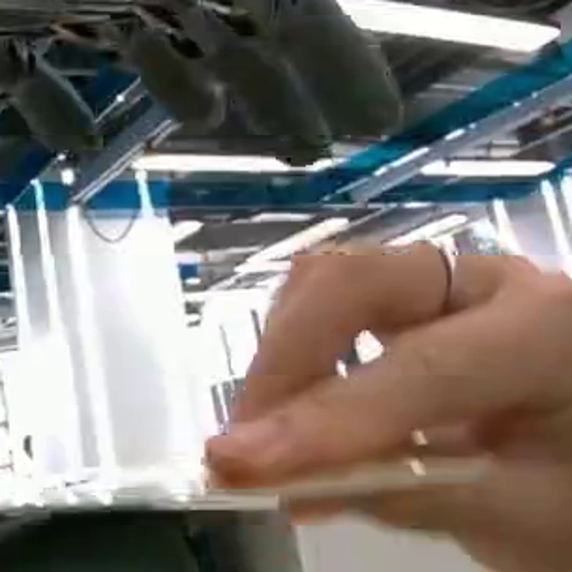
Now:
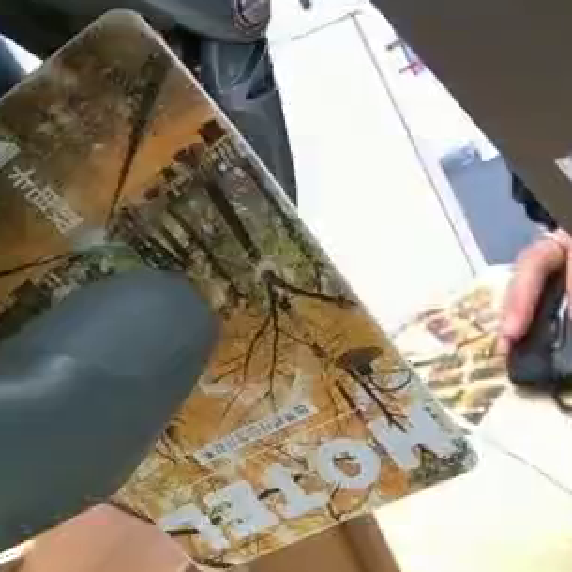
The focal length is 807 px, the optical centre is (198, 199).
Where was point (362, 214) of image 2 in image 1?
out of view
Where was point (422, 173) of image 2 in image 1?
out of view
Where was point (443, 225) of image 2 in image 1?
out of view
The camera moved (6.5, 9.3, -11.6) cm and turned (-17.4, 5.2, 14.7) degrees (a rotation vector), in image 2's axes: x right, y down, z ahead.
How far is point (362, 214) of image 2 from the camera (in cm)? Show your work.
Match in image 1: out of view, so can't triangulate
Depth by eye: about 63.7 cm
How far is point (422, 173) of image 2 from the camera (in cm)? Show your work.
Match in image 1: out of view, so can't triangulate
Depth by eye: about 66.5 cm
